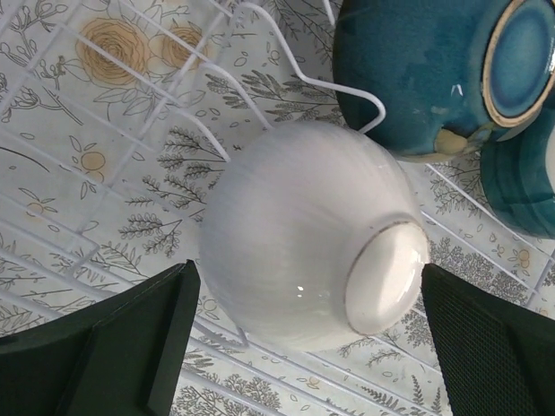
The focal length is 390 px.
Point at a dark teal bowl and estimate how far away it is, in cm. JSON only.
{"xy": [455, 58], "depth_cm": 16.3}
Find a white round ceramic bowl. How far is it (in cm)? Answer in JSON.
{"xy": [315, 255], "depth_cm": 15.1}
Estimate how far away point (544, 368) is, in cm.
6.8
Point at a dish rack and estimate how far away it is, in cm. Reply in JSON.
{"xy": [127, 188], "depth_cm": 23.4}
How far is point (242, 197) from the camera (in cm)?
15.8
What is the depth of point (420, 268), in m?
0.174
